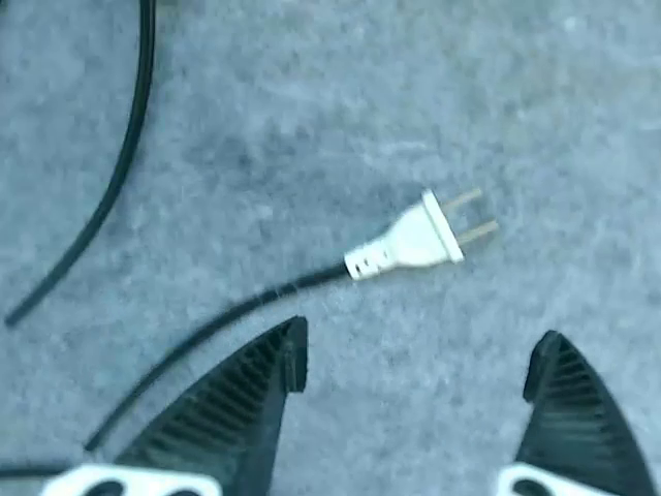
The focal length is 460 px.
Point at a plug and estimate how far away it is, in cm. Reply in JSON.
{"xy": [420, 240], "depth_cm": 16.1}
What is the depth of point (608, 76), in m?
0.15
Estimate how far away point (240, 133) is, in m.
0.17
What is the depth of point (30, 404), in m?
0.20
